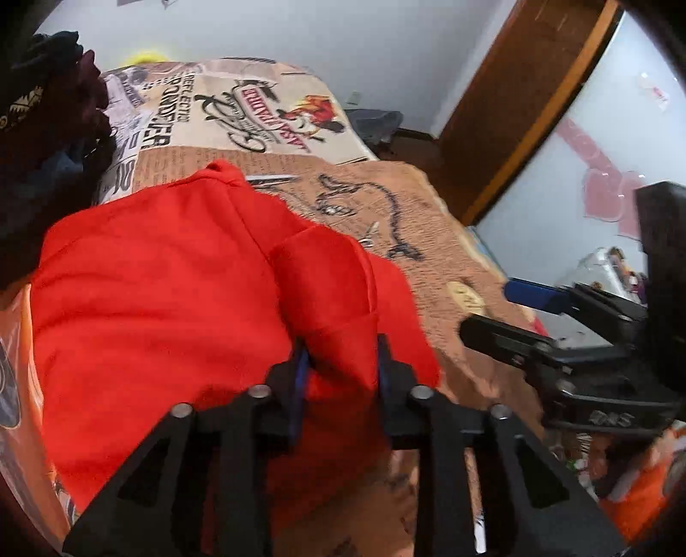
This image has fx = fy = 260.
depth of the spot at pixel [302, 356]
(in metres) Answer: 0.099m
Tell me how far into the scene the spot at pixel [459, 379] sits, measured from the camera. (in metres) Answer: 0.165m
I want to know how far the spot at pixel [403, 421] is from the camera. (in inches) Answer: 2.7in
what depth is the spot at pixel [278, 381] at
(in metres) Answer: 0.083m
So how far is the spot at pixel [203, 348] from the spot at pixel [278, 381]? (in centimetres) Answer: 4.3cm
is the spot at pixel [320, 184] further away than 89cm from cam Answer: no
